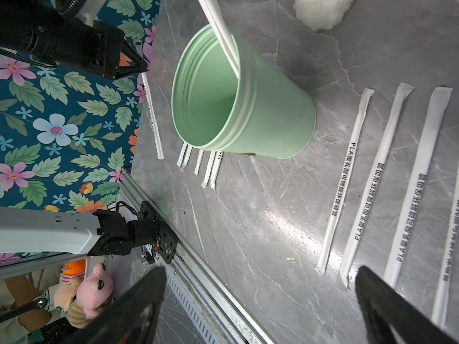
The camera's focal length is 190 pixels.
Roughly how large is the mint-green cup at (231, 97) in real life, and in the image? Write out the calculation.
Physical size ≈ 18.2 cm
Endpoints: (175, 76), (314, 128)
Apparent size = √((314 − 175)² + (128 − 76)²) = 148 px
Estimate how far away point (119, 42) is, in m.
0.272
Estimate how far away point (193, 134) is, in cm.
21.3
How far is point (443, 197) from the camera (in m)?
0.190
